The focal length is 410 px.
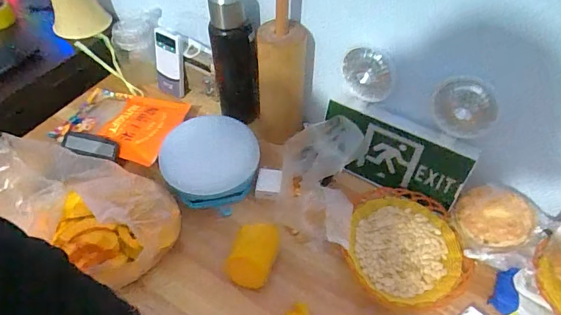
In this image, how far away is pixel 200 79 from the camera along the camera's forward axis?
2.979 ft

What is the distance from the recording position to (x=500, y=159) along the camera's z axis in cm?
65.2

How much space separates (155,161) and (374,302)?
1.552 ft

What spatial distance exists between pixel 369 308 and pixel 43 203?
50.6 cm

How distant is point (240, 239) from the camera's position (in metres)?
0.70

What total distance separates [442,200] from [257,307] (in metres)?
0.36

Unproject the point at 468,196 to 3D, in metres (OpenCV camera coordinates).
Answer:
(0.293, 0.060, 0.636)

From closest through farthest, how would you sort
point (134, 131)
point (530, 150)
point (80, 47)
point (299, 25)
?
point (530, 150) < point (299, 25) < point (134, 131) < point (80, 47)

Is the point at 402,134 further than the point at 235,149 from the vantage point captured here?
No

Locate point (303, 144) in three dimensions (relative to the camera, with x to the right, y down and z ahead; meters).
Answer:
(0.043, -0.023, 0.743)

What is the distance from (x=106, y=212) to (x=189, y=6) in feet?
1.74

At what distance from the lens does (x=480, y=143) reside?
64.1 cm

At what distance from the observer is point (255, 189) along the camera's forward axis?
76.6 centimetres

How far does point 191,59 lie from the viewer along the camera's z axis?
0.88 m

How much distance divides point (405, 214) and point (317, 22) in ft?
1.21

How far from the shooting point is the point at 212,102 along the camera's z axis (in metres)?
0.96

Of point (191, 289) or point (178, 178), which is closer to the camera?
point (191, 289)

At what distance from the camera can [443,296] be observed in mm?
634

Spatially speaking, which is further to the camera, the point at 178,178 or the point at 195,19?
the point at 195,19

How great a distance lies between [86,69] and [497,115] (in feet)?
2.86

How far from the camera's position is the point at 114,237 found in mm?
652

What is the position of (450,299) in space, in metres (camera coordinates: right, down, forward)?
(0.263, 0.220, 0.632)

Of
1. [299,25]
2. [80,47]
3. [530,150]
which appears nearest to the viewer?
[530,150]
